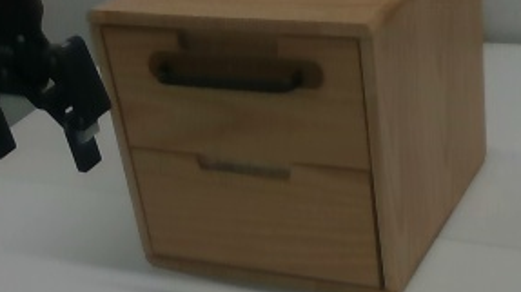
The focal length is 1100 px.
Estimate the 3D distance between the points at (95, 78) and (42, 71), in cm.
3.9
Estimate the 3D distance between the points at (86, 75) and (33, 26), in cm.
5.0
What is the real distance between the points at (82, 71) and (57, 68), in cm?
2.0
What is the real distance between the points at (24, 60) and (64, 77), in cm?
3.7
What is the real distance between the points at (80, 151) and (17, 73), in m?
0.073
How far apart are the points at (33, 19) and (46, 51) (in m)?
0.025
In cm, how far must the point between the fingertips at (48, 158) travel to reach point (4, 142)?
4.5
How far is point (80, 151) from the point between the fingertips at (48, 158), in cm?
5.3
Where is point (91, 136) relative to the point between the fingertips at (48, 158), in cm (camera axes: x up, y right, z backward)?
1.2, 4.2, 4.3
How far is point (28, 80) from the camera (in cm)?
79.9
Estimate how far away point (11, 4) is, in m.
0.765
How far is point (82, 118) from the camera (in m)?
0.794
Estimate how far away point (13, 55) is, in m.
0.794
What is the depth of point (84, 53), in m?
0.786
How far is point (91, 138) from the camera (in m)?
0.825
